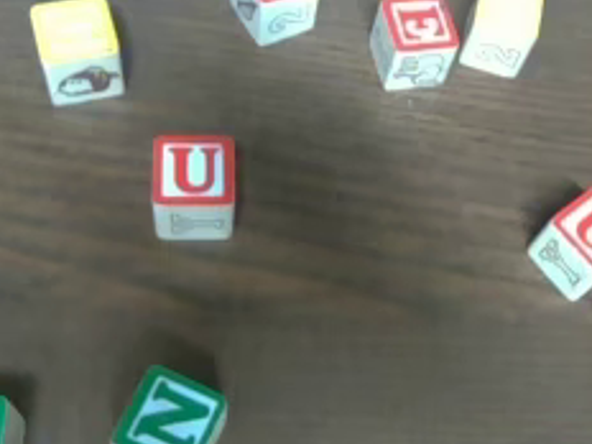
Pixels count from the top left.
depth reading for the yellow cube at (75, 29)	13.1 inches.
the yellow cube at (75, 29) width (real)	1.2 inches.
